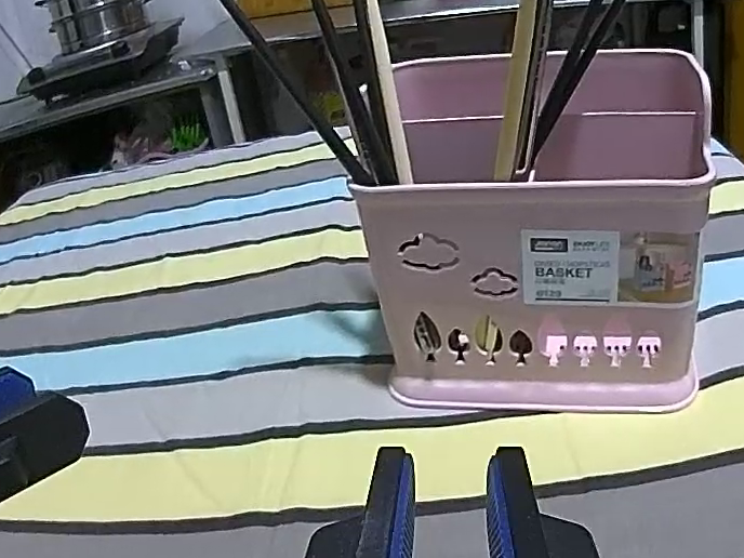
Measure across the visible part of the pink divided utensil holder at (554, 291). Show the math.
True size ≈ 13.5 cm
Edge pixels: (363, 224), (701, 231)
Size in the image = √((701 − 363)² + (231 − 224)²) = 338 px
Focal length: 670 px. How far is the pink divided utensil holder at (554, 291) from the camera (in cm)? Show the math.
Distance from the camera = focal length × true size / size in the image = 670 × 13.5 / 338 = 26.8 cm
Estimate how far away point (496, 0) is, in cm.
130.0
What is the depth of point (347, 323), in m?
0.377
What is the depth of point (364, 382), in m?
0.330
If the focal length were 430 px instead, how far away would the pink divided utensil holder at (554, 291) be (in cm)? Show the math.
Distance from the camera = focal length × true size / size in the image = 430 × 13.5 / 338 = 17.2 cm
